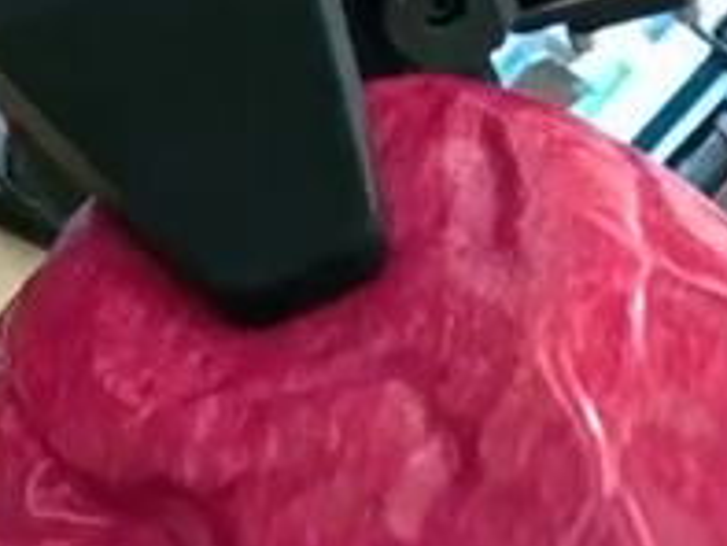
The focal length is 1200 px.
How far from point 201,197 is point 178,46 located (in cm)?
1.4

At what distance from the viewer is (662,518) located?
0.071 metres

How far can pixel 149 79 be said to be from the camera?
8.6cm

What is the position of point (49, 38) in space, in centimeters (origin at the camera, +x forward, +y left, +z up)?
(9.0, 2.4, 1.8)

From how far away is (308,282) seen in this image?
0.076 meters

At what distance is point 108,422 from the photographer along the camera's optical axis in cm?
7.6

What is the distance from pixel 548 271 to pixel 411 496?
0.018 metres

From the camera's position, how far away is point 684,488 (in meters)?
0.073

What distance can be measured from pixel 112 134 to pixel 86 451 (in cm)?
2.3

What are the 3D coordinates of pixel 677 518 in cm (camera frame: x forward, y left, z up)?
(7.2, -1.8, -1.4)

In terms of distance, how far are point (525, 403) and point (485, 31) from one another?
111mm

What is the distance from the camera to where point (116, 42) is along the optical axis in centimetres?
8.8

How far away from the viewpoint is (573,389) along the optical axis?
74mm

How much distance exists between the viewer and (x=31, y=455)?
0.255 ft

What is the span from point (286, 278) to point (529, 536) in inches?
0.84

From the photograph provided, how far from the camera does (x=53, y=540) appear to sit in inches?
2.94

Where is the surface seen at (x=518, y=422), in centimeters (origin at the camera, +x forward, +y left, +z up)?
(7.3, -0.9, -0.9)
